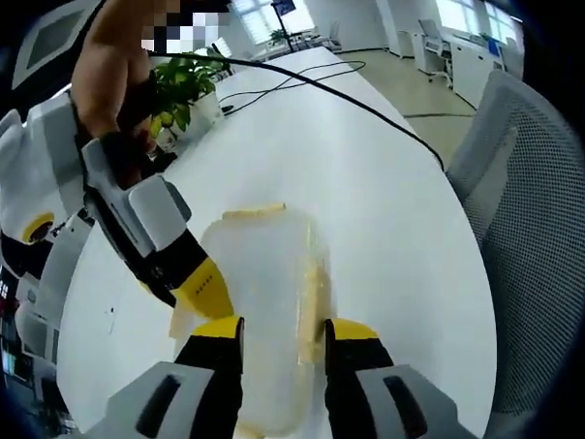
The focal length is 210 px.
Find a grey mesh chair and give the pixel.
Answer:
(545,227)

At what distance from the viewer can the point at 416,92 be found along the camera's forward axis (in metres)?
1.817

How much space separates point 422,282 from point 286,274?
13.9 cm

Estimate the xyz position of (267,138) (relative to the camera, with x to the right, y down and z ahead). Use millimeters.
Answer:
(-50, -168, 399)

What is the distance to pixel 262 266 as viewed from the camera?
0.224 m

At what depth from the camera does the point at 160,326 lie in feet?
0.701

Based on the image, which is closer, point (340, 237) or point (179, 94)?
point (340, 237)

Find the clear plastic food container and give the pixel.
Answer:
[264, 275]

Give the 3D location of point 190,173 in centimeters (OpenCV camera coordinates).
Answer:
(-23.9, -10.8, 43.1)

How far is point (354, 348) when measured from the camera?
2.71 inches

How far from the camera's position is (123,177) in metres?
0.066

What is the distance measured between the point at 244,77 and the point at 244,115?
829mm

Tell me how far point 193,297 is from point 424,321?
181mm

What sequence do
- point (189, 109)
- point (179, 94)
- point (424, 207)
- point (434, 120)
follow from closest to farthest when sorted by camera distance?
point (424, 207), point (179, 94), point (189, 109), point (434, 120)

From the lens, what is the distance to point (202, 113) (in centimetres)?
52.4

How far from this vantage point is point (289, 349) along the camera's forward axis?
0.162m

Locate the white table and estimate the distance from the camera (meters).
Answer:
(395,207), 0.214 meters

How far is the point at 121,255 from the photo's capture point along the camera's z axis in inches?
4.47

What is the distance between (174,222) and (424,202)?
24.3cm

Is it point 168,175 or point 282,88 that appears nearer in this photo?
point 168,175

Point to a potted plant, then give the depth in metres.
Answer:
[177, 86], 0.423 metres

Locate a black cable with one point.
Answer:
(348, 97)
